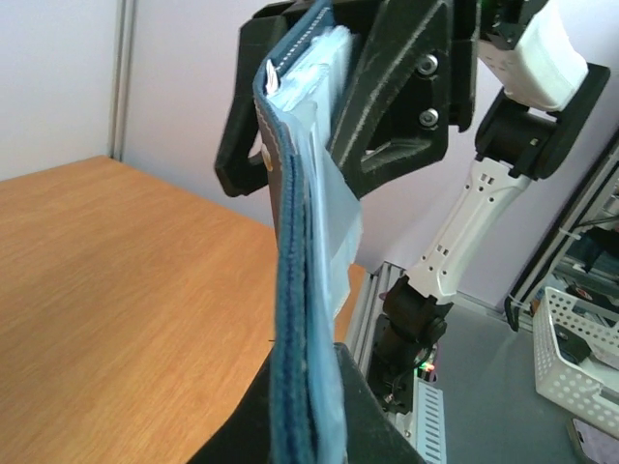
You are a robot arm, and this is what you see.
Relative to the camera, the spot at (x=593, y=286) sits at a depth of 1121 mm.
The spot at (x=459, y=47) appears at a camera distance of 148 mm.
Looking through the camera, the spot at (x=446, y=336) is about 694 mm away.
